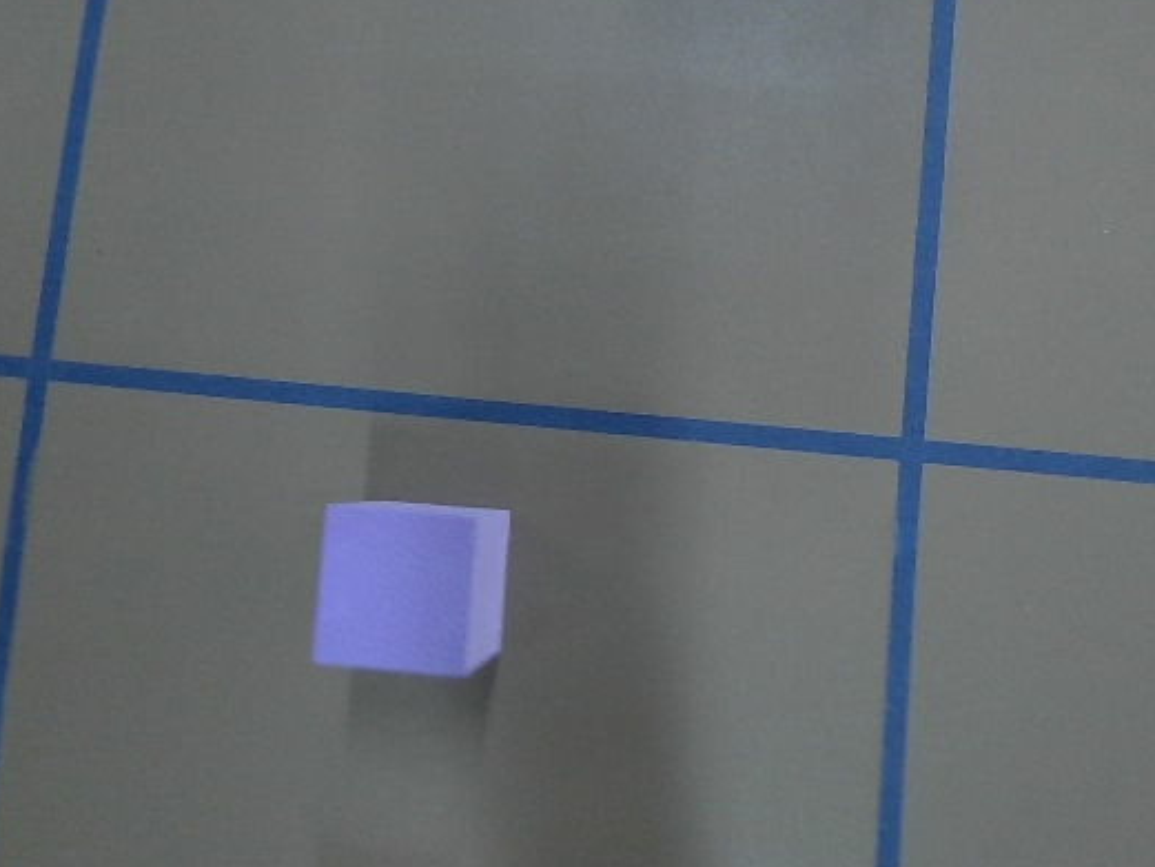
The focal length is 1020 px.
For the purple block, the width is 3 inches.
